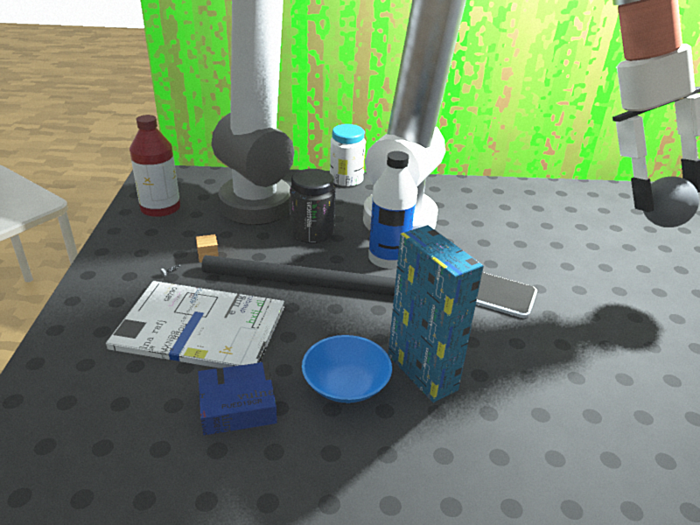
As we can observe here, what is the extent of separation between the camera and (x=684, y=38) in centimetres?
122.6

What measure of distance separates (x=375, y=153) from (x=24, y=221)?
1.233 meters

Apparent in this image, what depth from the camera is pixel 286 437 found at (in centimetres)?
64.8

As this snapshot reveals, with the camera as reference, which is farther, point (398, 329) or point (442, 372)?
point (398, 329)

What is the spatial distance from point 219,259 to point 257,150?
0.181 meters

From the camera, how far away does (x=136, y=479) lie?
599 mm

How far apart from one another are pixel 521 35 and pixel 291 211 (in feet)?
2.105

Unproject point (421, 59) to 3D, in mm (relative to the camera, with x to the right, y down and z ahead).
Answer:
(96, -275, 820)

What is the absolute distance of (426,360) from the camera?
68.0cm

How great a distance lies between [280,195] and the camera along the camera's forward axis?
3.302ft

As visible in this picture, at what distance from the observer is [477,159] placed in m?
1.379

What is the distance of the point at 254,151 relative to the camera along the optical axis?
0.919 meters

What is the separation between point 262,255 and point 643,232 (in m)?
0.638

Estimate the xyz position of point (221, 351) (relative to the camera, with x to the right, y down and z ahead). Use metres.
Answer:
(-0.155, 0.108, 0.736)

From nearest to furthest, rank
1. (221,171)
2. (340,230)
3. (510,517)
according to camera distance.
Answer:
(510,517) < (340,230) < (221,171)

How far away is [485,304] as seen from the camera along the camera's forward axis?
0.838m

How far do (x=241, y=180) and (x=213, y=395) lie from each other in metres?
0.423

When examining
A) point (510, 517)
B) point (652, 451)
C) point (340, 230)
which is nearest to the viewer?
point (510, 517)

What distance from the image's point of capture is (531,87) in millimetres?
1284

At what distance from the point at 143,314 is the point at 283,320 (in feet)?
0.592

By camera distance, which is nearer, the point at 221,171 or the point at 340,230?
the point at 340,230

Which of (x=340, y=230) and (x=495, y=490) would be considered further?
(x=340, y=230)

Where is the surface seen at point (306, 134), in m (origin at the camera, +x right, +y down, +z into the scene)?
(-0.096, -0.284, 1.343)
